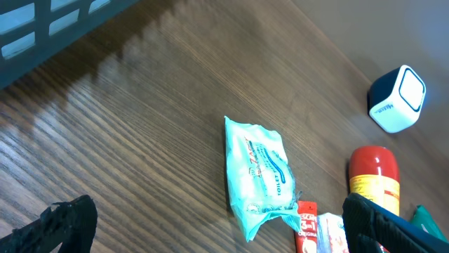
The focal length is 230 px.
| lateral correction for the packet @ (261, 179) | Right |
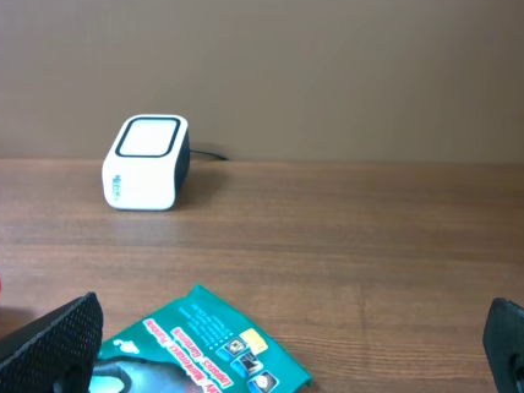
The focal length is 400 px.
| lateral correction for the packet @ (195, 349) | Left |
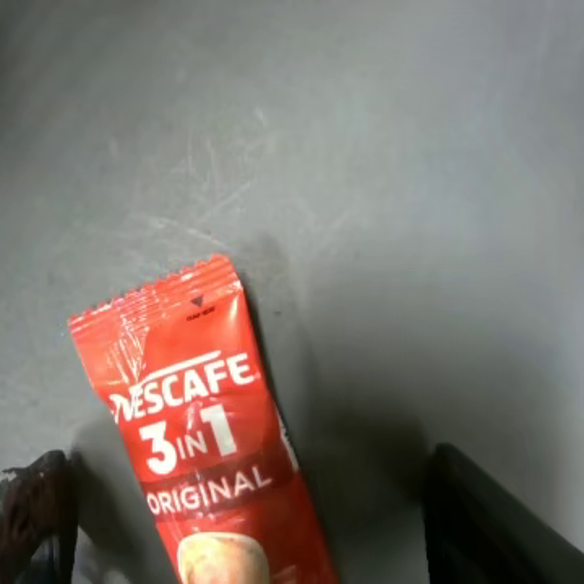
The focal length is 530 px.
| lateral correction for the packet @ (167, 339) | Left |
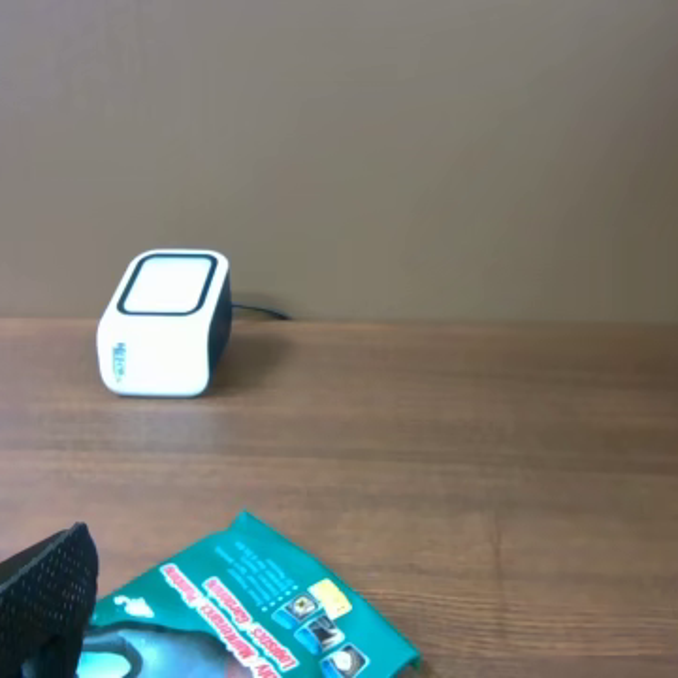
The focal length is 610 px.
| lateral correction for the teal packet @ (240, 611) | Left |
